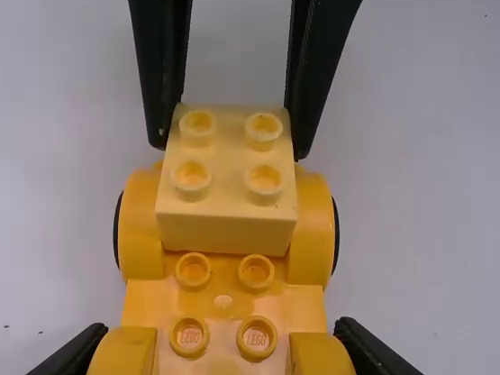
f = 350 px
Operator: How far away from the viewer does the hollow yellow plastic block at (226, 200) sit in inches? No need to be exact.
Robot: 3 inches
